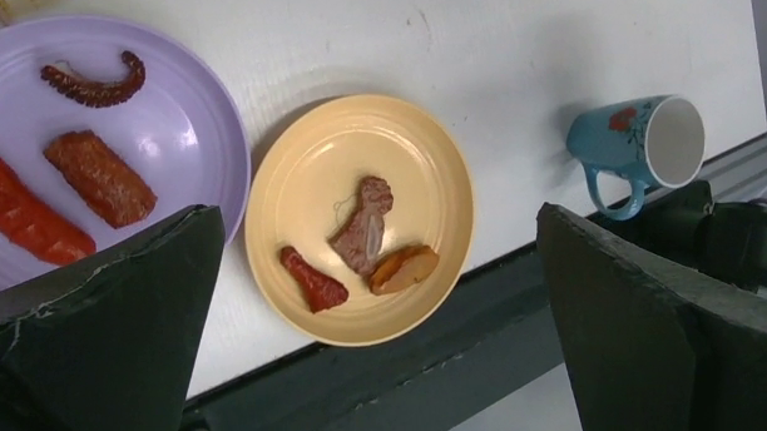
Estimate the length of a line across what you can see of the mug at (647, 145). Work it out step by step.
Physical size ≈ 11.4 cm
Edge pixels: (586, 175), (701, 120)
Size in pixels = √((701 − 586)² + (175 − 120)²) = 127 px
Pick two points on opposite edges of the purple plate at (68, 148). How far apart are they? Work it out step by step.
Physical size ≈ 13.8 cm
Edge pixels: (39, 20), (87, 232)
Size in pixels = √((87 − 39)² + (232 − 20)²) = 217 px
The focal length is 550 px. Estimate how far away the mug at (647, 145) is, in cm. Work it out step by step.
Depth = focal length × physical size / size in pixels = 550 × 11.4 / 127 = 49.4 cm
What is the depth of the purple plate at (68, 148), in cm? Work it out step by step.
Depth = focal length × physical size / size in pixels = 550 × 13.8 / 217 = 35.0 cm
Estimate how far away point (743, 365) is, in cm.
6.2
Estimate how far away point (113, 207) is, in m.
0.358
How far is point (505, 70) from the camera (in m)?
0.519
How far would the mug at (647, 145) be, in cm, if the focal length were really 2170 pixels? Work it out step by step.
Depth = focal length × physical size / size in pixels = 2170 × 11.4 / 127 = 194.8 cm
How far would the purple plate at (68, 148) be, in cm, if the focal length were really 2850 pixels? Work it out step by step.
Depth = focal length × physical size / size in pixels = 2850 × 13.8 / 217 = 181.2 cm
